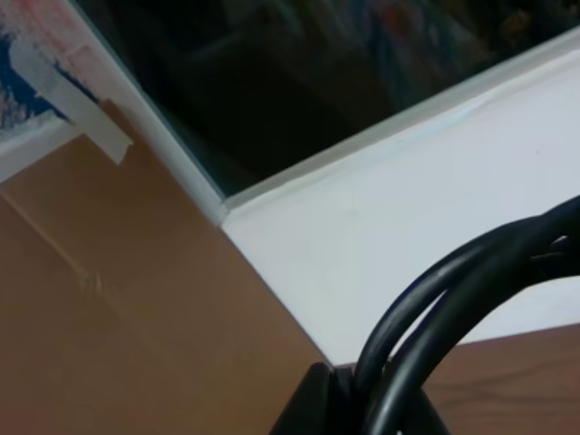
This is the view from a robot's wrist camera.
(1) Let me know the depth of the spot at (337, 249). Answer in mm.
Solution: 761 mm.
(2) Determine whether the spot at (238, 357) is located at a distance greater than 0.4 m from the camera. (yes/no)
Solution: Yes.
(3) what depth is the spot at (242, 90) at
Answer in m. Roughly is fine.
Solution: That's 0.74 m.
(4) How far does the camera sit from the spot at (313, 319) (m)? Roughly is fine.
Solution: Around 0.88 m.
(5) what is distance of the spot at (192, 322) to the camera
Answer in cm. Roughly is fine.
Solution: 75 cm or so.
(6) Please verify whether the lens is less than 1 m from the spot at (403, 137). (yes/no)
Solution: Yes.
